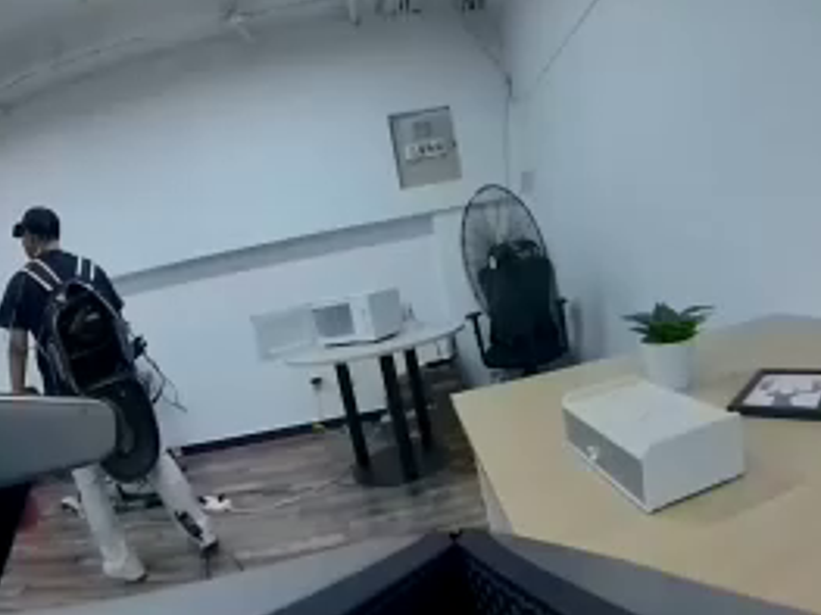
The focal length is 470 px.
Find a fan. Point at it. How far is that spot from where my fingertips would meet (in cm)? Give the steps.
Where the fingertips would meet: at (436, 532), depth ≈ 10.7 cm
Fan: at (507, 263), depth ≈ 272.0 cm
Forward = object depth - fingertip depth = 272.0 - 10.7 = 261.3 cm
Right of the fingertips ≈ 25.0 cm
Down from the fingertips ≈ -32.1 cm
Distance = sqrt(forward^2 + right^2 + down^2) = sqrt(261.3^2 + 25.0^2 + (-32.1)^2) = 264.4 cm
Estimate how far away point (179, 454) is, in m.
3.327
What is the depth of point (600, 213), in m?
2.382
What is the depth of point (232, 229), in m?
3.256
